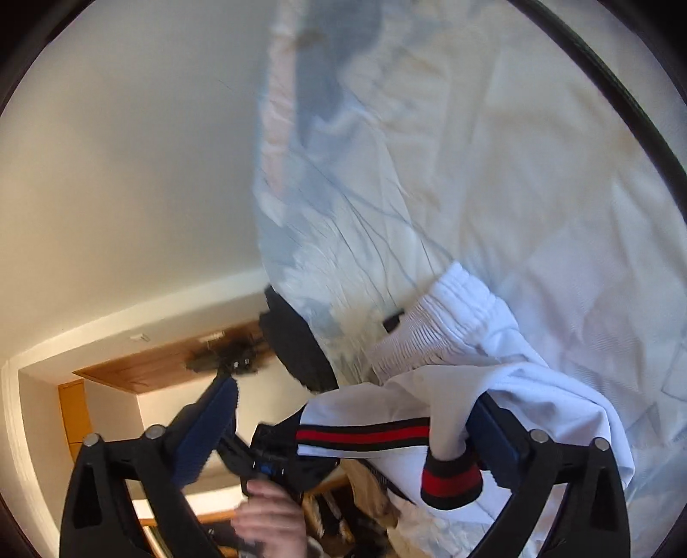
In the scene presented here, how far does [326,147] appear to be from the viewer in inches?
9.37

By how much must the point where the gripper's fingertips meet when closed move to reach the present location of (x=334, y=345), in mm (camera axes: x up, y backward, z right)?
(-46, -344, -21)

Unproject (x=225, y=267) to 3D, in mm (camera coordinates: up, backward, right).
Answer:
(138, -1021, -502)

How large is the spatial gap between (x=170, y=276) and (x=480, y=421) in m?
1.113

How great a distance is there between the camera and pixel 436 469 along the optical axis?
8.6 centimetres

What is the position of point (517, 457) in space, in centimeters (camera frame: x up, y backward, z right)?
(-4.8, -5.7, 5.2)

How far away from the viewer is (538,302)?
0.124 metres

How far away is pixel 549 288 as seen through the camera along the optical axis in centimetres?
11.4

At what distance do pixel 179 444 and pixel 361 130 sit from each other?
24.7cm

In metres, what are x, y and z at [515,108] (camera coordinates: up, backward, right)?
(0.099, -0.087, 0.088)

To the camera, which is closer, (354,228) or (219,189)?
(354,228)

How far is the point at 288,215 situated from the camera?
0.353 metres

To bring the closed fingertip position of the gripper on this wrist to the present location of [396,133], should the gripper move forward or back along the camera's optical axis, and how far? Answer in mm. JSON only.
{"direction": "forward", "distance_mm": 43}

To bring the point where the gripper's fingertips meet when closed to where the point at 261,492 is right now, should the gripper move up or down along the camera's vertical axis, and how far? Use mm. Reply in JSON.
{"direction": "down", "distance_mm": 166}

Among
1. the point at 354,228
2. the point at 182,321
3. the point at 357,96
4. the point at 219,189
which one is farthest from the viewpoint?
the point at 182,321

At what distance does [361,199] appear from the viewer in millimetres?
247

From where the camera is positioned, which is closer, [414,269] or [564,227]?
[564,227]

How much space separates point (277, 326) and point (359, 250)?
15.37 inches

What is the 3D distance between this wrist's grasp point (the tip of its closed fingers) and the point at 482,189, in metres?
0.132

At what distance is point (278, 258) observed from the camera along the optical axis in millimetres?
451

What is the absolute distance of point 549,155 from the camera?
0.280 feet

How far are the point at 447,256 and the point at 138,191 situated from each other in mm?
776

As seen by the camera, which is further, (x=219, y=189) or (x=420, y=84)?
(x=219, y=189)

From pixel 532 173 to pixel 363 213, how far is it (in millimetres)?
176

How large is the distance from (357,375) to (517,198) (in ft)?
1.212

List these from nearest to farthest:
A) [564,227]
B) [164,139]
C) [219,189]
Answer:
[564,227] < [164,139] < [219,189]

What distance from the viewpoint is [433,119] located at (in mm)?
138
